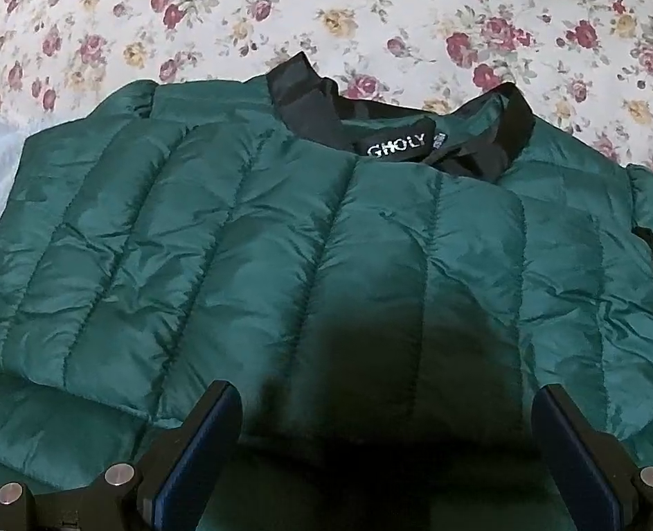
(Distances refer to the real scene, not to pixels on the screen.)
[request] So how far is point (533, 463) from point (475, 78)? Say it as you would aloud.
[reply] twenty-six centimetres
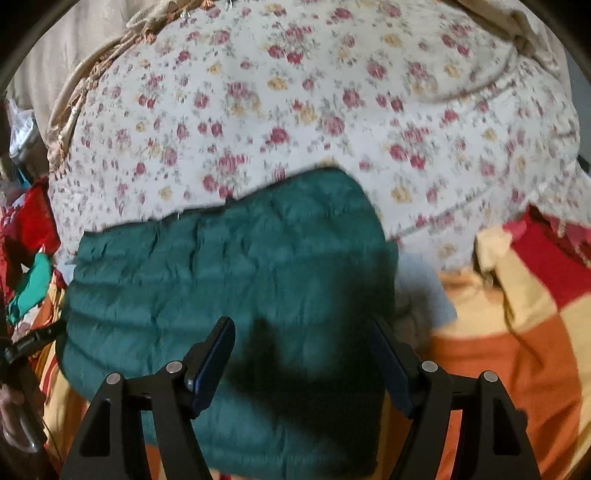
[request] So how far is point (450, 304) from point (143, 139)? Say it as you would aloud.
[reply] fifty-one centimetres
